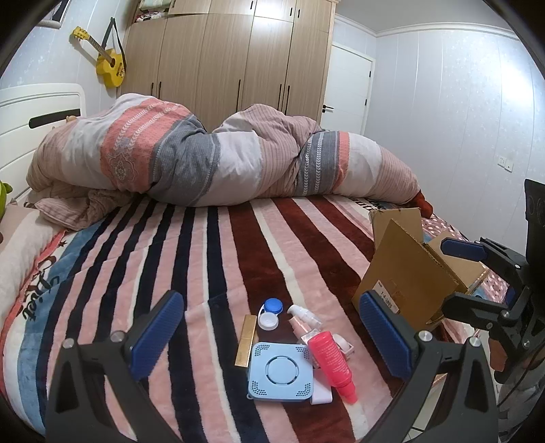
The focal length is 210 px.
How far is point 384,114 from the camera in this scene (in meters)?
2.234

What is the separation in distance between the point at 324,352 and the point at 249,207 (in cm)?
50.5

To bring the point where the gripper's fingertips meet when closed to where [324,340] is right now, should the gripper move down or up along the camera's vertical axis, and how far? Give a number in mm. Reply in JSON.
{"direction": "down", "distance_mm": 99}

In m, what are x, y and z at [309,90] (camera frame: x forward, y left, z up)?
(1.811, -0.401, 1.463)

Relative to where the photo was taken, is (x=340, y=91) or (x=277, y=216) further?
(x=340, y=91)

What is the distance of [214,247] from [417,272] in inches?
15.82

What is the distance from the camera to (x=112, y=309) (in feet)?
0.883

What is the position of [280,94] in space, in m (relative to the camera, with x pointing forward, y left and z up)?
(1.778, -0.090, 1.359)

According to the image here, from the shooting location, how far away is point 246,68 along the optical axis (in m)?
1.548

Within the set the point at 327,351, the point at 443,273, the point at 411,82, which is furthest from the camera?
the point at 411,82

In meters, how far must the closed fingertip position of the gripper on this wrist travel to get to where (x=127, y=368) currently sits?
0.098

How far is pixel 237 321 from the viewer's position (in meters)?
0.305

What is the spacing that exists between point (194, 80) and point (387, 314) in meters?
2.172

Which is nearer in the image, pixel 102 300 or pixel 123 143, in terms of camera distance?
pixel 102 300

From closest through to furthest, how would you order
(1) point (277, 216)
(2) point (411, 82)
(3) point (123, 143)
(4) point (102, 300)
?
1. (4) point (102, 300)
2. (3) point (123, 143)
3. (1) point (277, 216)
4. (2) point (411, 82)

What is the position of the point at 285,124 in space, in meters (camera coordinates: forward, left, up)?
(0.666, -0.050, 0.371)

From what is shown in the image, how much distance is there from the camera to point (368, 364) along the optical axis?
24.5cm

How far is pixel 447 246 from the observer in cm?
16.4

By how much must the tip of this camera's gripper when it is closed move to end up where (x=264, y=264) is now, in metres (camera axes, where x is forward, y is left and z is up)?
(0.293, 0.013, -0.035)

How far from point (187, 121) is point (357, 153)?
60.4cm

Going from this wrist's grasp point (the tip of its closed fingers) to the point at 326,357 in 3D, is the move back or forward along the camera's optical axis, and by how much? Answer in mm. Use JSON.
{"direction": "forward", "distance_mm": 83}

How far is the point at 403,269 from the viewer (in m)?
0.230

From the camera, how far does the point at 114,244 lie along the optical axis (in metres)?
0.408

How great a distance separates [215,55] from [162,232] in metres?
1.906

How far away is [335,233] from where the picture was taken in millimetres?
551

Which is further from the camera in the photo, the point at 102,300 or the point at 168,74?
the point at 168,74

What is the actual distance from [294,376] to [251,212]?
0.484m
